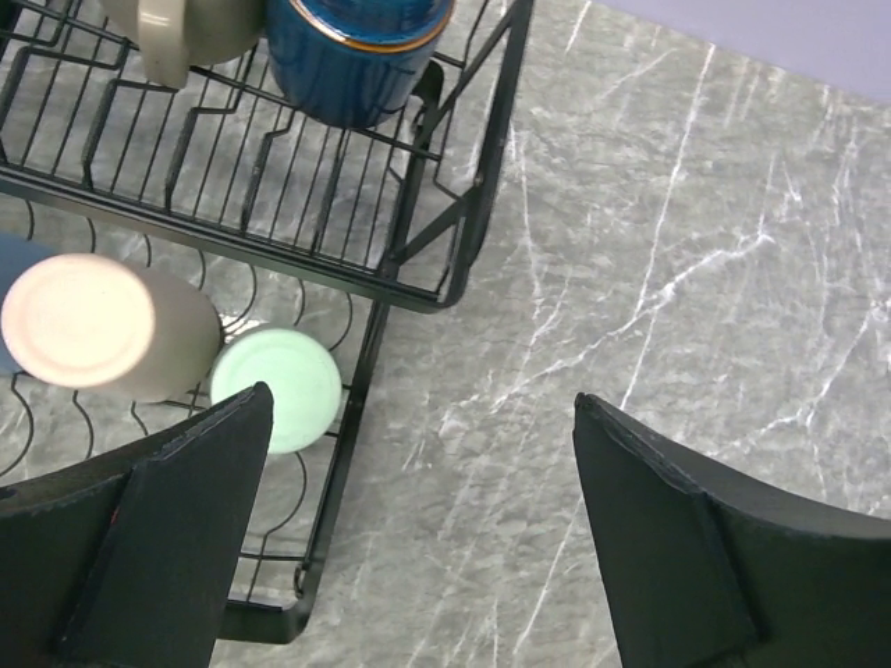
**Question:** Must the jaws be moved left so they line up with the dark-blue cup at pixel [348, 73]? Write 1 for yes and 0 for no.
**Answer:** 1

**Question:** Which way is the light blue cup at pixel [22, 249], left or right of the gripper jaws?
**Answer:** Left.

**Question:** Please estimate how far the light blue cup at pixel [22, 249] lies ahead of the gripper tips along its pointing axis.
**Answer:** 0.178 meters.

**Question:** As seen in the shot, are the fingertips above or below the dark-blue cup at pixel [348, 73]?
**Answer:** Below.

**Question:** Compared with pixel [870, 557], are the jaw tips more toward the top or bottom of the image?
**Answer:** Top.

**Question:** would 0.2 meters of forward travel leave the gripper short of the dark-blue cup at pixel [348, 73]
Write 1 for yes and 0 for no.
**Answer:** 0

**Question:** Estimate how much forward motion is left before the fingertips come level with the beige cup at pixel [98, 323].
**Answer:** 0.073 meters.

